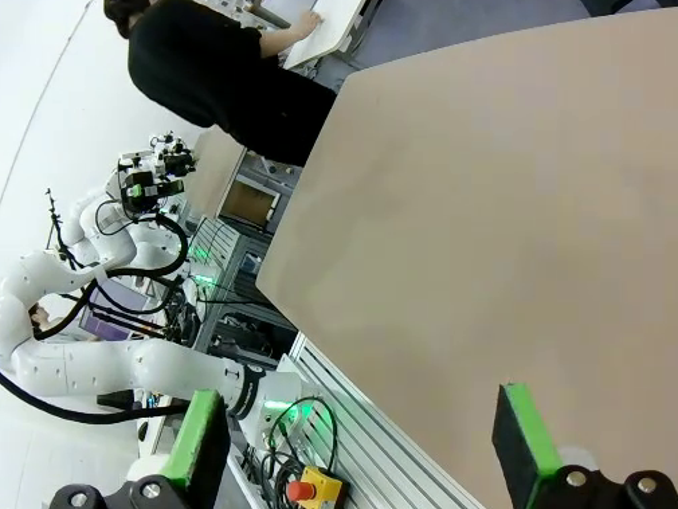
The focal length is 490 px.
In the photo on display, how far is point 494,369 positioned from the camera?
50.0 cm

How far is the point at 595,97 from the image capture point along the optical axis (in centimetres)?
50.1

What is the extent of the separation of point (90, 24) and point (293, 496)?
190.65 inches

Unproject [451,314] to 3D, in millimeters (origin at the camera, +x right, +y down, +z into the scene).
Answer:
(139, 74, 589)

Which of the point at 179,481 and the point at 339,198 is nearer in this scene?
the point at 179,481

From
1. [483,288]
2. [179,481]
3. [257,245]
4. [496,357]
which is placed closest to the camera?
[179,481]

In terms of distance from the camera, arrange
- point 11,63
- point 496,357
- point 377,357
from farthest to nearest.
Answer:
point 11,63 > point 377,357 > point 496,357

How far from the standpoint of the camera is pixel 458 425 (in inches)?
20.12

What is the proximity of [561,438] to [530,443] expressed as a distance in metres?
0.358

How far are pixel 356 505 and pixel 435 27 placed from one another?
2846 millimetres

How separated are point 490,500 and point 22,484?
11.431ft

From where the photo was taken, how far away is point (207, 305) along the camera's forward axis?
2.050 m

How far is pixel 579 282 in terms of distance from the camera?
17.57 inches

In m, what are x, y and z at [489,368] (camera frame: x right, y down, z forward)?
(0.164, 0.124, 0.506)

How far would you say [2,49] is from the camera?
3.635 meters

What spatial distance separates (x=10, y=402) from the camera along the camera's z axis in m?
3.254

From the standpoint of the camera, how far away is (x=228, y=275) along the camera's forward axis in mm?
2070

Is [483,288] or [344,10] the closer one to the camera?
[483,288]

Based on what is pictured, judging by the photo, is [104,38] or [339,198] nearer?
[339,198]

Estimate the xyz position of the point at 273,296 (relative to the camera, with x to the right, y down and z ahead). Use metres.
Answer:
(-0.147, 0.093, 1.086)

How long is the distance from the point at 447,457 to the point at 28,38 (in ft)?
16.691

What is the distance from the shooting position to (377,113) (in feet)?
3.214

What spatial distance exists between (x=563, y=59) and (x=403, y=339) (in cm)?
43.6
